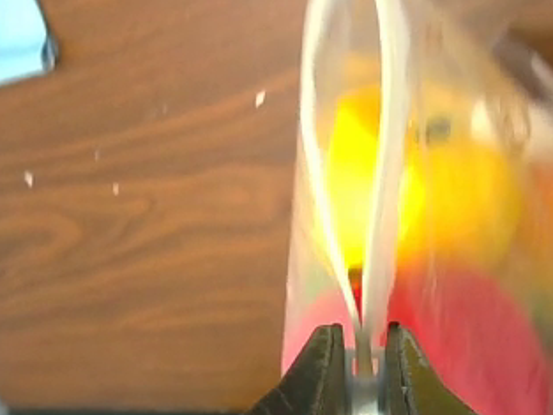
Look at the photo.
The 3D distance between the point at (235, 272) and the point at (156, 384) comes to 16.5 centimetres.
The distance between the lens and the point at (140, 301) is 55.0 centimetres.
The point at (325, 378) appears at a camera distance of 10.8 centimetres.
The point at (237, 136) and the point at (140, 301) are 18.5 centimetres apart.
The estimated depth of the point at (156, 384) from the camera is 58.8 centimetres.
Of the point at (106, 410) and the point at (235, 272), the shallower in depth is the point at (235, 272).
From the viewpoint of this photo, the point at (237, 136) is 43.1 centimetres away.
